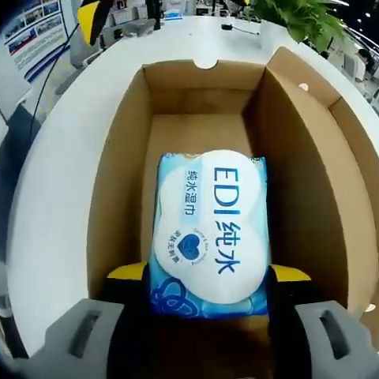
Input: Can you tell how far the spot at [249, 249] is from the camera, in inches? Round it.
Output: 4 inches
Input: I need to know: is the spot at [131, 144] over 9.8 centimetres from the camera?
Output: yes
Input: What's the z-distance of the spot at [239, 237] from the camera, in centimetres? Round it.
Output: 10 centimetres
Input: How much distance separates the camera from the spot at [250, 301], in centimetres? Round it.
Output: 8 centimetres
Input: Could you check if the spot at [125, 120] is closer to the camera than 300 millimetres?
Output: yes
